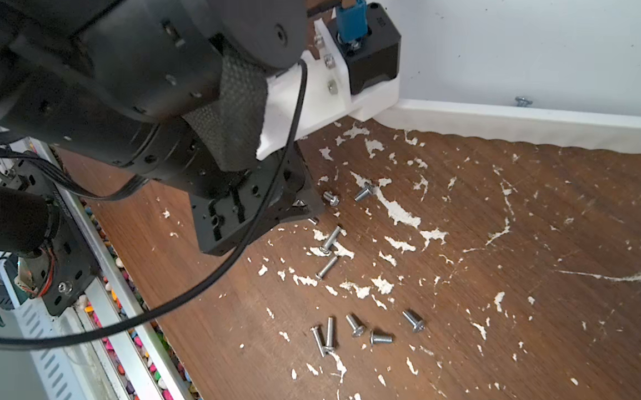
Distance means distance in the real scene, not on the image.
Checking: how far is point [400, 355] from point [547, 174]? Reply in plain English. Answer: About 0.155 metres.
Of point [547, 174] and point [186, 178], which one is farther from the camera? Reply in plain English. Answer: Point [547, 174] is deeper.
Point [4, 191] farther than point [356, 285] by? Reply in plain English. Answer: 0.070 metres.
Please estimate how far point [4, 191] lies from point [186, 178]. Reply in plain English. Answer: Roughly 0.290 metres in a straight line.
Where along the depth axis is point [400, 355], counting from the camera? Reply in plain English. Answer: About 0.264 metres from the camera.
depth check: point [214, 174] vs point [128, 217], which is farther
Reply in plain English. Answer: Farther: point [128, 217]
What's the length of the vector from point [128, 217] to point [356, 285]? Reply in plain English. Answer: 0.250 metres or so.
